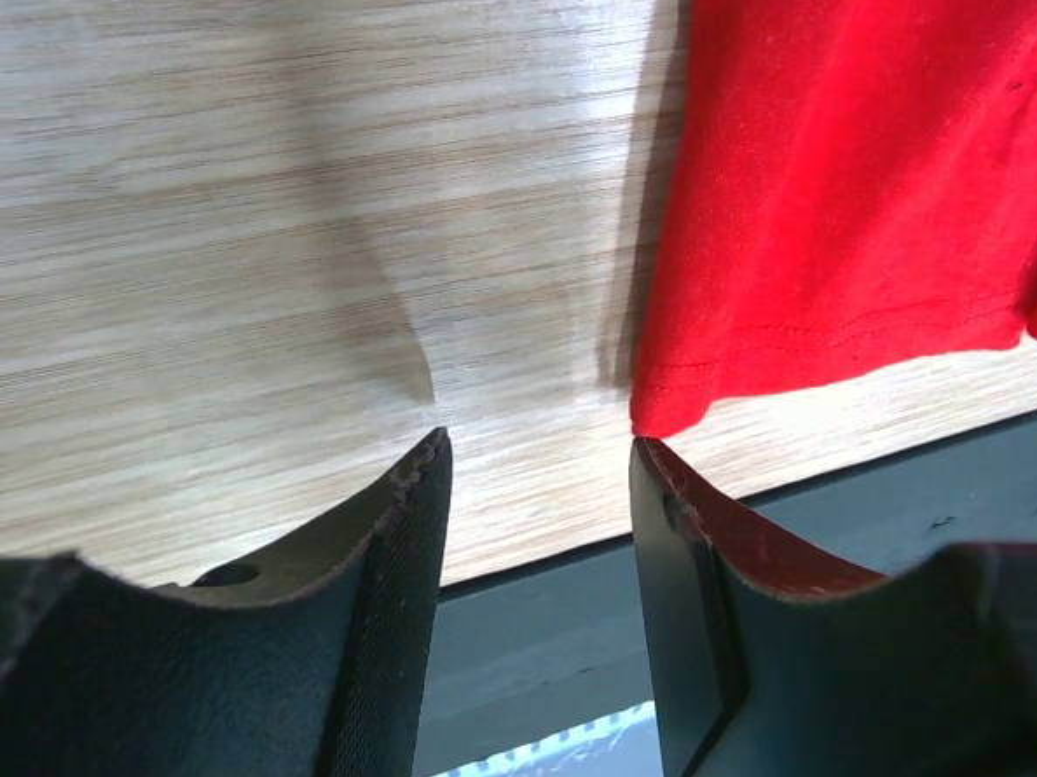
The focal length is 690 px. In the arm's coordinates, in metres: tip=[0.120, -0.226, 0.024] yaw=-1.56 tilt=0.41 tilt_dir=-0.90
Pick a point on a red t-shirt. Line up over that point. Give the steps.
Red t-shirt: at (894, 187)
Where the gripper would land: (521, 401)
Gap right in the image ≈ 0.081 m
Gap up in the image ≈ 0.048 m
Image right, in the arm's axes = (cos(yaw), sin(yaw)) = (cos(-1.56), sin(-1.56)) = (0.011, -1.000)
Image up, in the arm's axes = (-sin(yaw), cos(yaw)) = (1.000, 0.011)
Move = gap right × image right + gap up × image up = 0.081 × (0.011, -1.000) + 0.048 × (1.000, 0.011) = (0.049, -0.080) m
New position = tip + move = (0.120, -0.226) + (0.049, -0.080) = (0.169, -0.306) m
Length of the move = √(0.049² + (-0.080)²) = 0.094 m
Already lined up (within 0.02 m)? 0.094 ≥ 0.02, so no
